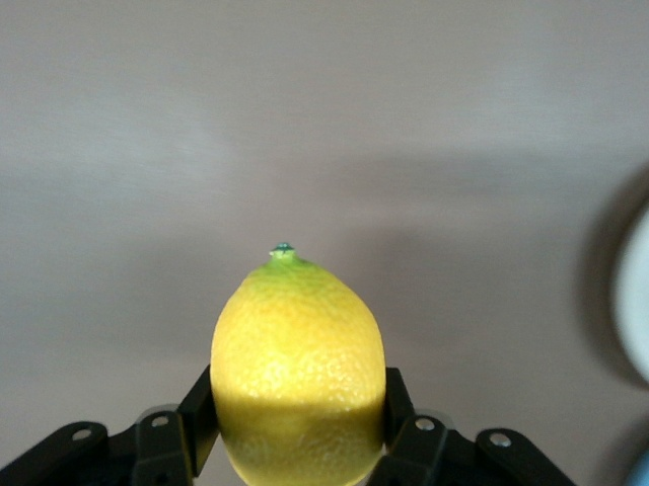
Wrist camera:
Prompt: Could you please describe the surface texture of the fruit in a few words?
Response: Dimpled and slightly bumpy

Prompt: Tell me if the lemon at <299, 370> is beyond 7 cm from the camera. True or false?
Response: True

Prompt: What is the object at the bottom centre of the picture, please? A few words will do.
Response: A yellow lemon

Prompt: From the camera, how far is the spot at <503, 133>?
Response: 26.4 cm

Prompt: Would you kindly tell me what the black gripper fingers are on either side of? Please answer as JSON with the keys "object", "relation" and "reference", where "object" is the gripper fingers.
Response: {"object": "black gripper fingers", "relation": "on either side of", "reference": "lemon"}

